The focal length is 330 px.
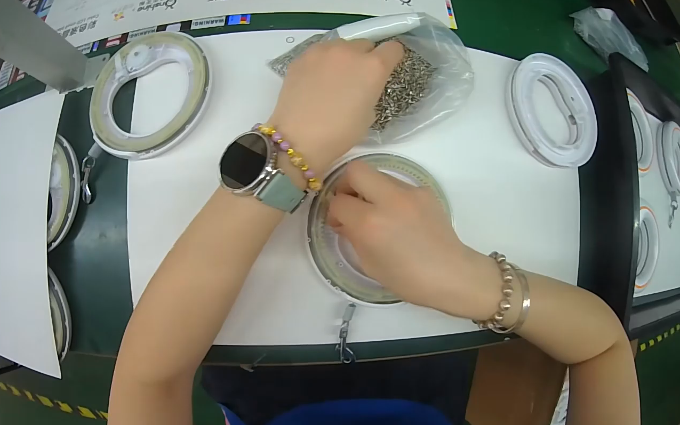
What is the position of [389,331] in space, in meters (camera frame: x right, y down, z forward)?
(0.046, 0.108, 0.284)

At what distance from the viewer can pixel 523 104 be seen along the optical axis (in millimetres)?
299

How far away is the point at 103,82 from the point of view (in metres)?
0.245

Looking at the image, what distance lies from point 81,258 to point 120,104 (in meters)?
0.163

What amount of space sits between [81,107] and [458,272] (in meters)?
0.390

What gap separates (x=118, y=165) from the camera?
0.865 ft

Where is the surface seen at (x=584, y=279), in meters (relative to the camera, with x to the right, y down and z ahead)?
(0.304, 0.073, 0.317)

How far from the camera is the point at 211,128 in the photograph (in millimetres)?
274

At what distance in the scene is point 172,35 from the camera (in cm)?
25.5

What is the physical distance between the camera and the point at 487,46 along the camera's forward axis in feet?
1.348

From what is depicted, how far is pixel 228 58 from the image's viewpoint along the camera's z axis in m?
0.283

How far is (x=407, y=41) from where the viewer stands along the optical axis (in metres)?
0.291

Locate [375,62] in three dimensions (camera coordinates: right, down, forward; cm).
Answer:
(2.4, -9.9, 19.9)

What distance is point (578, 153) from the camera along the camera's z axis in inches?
12.14
